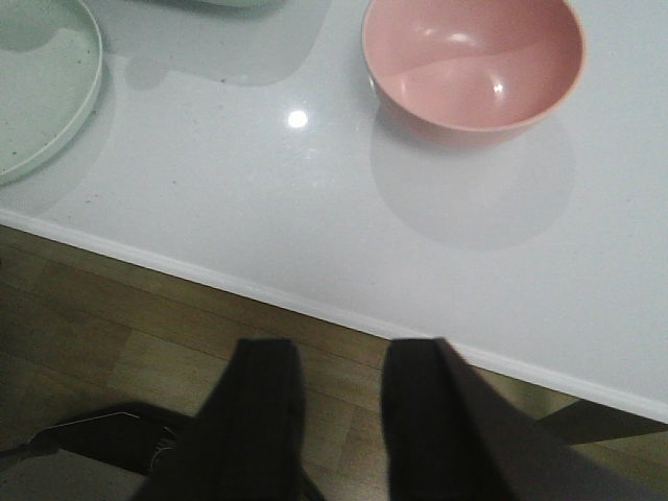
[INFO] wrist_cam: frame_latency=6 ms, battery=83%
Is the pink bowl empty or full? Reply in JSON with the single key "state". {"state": "empty"}
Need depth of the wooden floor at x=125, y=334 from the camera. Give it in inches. about 43.7 inches
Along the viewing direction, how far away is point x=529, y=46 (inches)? about 13.3 inches
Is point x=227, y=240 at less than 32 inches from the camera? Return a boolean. true
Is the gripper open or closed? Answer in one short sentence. The gripper is open.
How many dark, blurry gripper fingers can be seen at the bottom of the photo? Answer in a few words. Two gripper fingers
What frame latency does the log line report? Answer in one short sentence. The reported frame latency is 6 ms.
